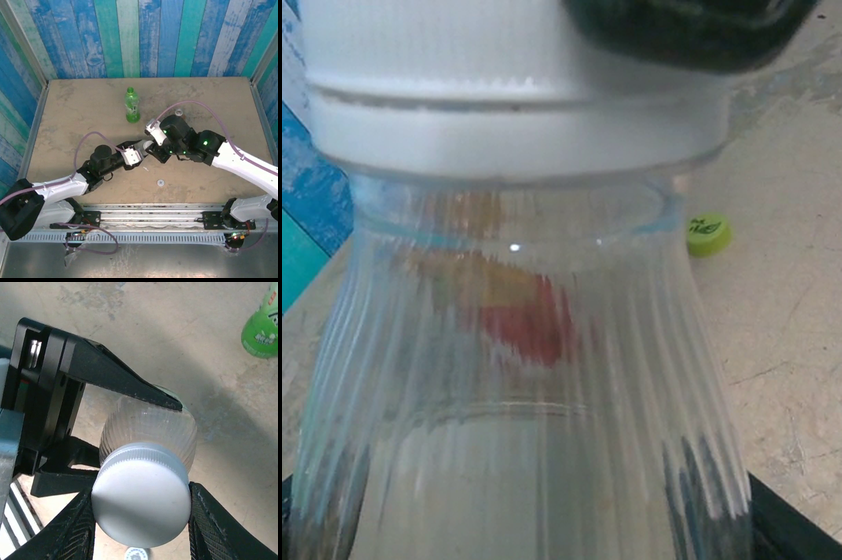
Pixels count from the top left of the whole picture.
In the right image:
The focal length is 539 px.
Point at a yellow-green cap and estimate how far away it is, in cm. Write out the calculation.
Pixel: (707, 234)
Opposite edges: (688, 235), (731, 235)
Size in pixels = 731 - 688 = 43 px
True size ≈ 2.6 cm
Depth = focal length * true size / size in pixels = 539 * 2.6 / 43 = 32.6 cm
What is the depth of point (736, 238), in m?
0.336
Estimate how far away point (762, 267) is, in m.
0.309
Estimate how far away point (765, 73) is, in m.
0.458
